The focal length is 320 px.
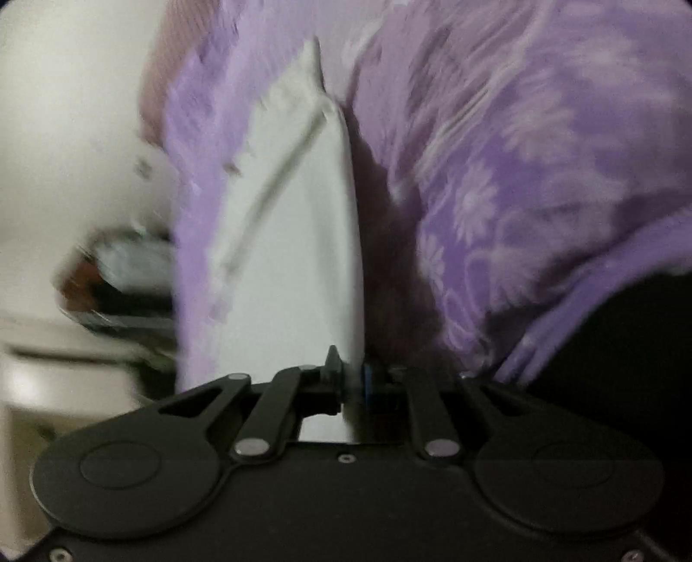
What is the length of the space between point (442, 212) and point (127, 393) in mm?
2500

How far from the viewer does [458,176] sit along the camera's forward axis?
0.15m

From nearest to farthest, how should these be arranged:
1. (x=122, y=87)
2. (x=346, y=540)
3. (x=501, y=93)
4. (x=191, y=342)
(x=346, y=540)
(x=501, y=93)
(x=191, y=342)
(x=122, y=87)

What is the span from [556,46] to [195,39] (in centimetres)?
197.9

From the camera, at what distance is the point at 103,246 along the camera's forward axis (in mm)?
1675

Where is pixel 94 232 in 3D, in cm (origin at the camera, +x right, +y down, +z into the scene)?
(-215.6, -42.5, 212.9)

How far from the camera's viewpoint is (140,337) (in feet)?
6.92

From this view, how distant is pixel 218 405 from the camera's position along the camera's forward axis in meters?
0.07

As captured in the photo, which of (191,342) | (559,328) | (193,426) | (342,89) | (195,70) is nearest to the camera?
(193,426)

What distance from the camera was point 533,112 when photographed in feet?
0.38

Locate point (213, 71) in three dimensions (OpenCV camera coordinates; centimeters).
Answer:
(-62.2, -99.1, 119.1)

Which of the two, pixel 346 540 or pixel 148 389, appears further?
pixel 148 389

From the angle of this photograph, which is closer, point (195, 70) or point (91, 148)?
point (195, 70)

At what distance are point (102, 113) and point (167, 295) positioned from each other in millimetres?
1530

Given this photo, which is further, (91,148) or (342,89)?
(91,148)

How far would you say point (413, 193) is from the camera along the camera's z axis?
6.72 inches

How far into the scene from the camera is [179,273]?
1138 mm

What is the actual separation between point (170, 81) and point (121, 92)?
573 millimetres

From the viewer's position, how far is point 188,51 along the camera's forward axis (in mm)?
1168

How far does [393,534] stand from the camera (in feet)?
0.13

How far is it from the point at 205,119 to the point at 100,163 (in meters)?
1.52

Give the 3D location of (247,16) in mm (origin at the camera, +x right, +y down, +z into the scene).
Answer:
(-390, -1068, 920)

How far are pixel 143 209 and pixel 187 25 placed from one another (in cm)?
147.7
